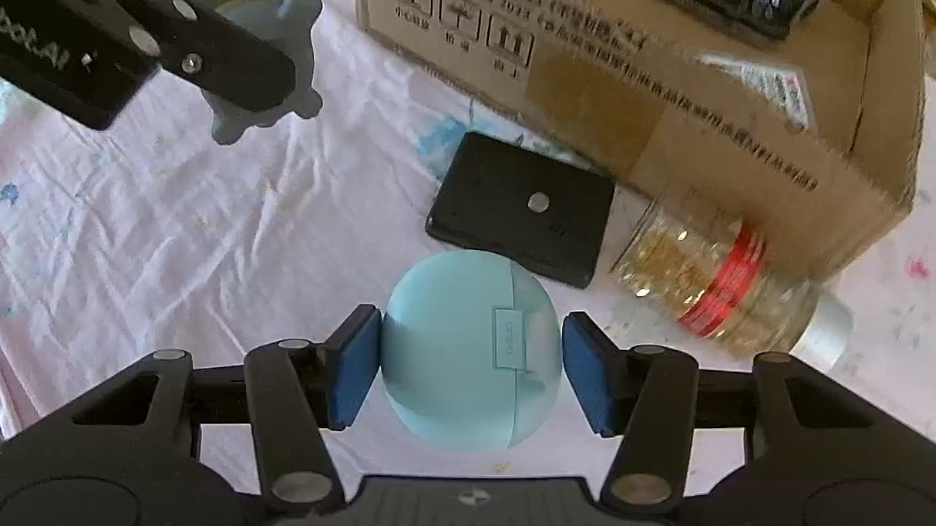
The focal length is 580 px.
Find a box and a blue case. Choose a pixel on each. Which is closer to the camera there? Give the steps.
Box: pixel (647, 91), depth ~ 19.6 cm
Blue case: pixel (469, 360), depth ~ 12.8 cm
Depths: 12.8 < 19.6
Closer to the camera: blue case
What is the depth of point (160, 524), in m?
0.045
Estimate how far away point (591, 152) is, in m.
0.237
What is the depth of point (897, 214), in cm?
15.9
